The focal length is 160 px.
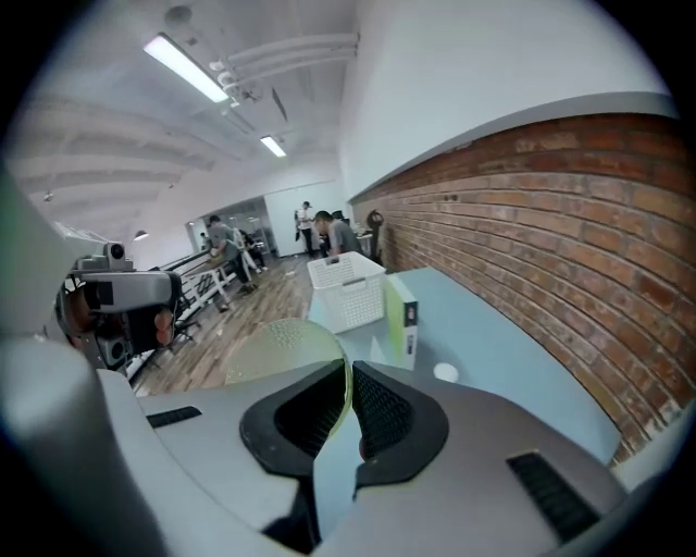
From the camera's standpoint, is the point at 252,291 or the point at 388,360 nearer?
the point at 388,360

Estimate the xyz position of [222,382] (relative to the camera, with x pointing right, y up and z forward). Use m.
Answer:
(-1.193, -0.957, 1.174)

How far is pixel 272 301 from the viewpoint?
2.57 meters

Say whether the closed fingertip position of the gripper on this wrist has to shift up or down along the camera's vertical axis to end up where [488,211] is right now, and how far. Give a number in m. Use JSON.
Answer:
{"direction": "up", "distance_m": 0.332}

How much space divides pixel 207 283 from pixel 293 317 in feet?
9.73

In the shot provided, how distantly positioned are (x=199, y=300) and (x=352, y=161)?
12.999 feet

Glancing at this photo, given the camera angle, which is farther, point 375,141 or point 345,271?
point 375,141

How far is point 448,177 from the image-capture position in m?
0.68

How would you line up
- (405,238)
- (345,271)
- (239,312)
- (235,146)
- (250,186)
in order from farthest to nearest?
(250,186), (235,146), (239,312), (405,238), (345,271)

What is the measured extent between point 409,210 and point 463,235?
24.90 inches

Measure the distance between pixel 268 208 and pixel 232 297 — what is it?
2.91m

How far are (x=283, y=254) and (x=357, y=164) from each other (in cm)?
380.4

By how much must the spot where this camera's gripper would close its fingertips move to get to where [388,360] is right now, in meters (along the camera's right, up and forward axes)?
(0.131, -0.193, 0.365)

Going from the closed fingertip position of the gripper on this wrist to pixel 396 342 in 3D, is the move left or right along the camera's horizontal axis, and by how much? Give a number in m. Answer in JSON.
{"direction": "right", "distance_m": 0.145}

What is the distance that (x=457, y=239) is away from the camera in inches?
29.43

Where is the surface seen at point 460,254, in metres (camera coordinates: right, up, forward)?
(0.577, 0.141, 0.744)

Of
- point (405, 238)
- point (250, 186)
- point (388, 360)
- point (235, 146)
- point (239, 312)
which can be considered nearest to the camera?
point (388, 360)

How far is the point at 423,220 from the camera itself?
104.2 cm

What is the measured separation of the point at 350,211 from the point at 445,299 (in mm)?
4476

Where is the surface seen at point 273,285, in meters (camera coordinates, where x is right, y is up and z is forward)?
(-1.563, -0.090, 3.232)

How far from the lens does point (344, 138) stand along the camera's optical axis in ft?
8.34

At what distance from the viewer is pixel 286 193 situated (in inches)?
169.21

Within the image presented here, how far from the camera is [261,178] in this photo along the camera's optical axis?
3.98 m

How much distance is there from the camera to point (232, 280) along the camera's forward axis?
4042mm

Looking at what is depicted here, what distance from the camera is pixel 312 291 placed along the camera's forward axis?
9.036 feet

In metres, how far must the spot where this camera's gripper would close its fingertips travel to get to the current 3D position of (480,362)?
0.52

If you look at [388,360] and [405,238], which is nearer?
[388,360]
